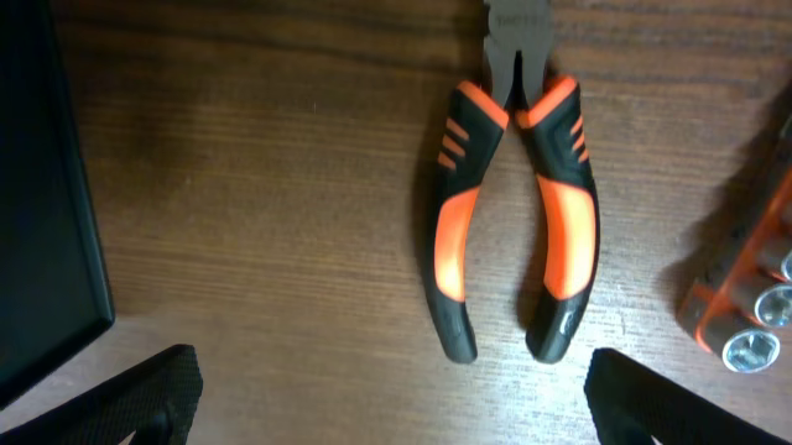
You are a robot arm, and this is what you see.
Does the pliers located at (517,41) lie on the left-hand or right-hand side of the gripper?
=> right
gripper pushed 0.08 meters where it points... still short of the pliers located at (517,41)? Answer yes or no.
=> No.
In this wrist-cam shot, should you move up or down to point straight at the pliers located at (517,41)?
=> Should be up.
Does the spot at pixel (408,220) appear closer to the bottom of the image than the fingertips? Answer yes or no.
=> No.
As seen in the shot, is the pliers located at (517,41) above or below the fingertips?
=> In the shot, the pliers located at (517,41) is above the fingertips.
